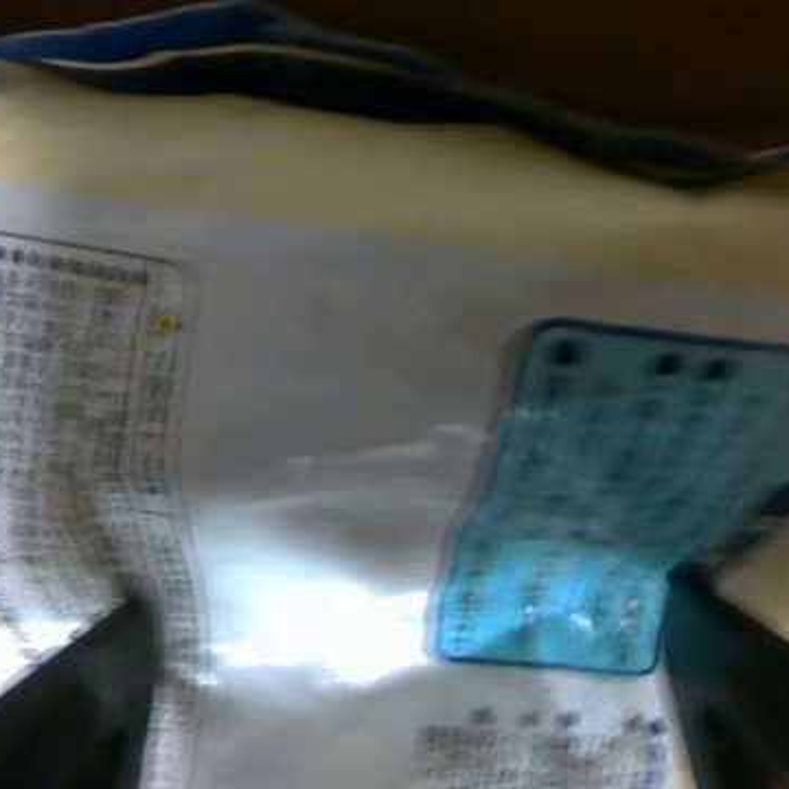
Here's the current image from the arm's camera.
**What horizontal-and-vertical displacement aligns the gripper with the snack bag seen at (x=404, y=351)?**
0cm right and 4cm up, then it's aligned.

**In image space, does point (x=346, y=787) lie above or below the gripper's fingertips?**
In the camera image, point (x=346, y=787) is below the gripper's fingertips.

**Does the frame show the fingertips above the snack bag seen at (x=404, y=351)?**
No.

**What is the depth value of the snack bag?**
9cm or so.

